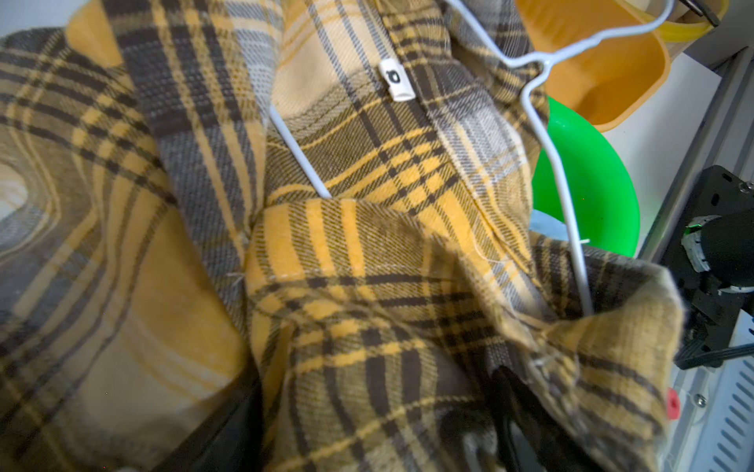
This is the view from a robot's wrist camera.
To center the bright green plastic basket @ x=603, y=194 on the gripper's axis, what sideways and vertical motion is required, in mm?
Move the gripper 168 mm to the right and 23 mm up.
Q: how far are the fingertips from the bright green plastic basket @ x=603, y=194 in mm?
209 mm in a straight line.
